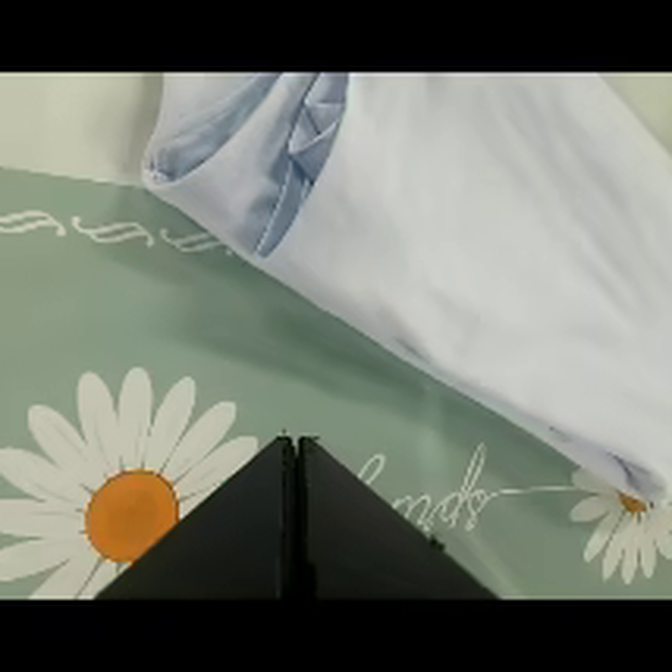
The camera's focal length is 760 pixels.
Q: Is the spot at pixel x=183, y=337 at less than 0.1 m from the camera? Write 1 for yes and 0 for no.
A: 0
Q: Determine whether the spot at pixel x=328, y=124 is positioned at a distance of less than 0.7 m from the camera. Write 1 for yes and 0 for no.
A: 1
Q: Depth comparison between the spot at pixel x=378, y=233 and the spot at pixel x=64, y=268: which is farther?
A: The spot at pixel x=378, y=233.
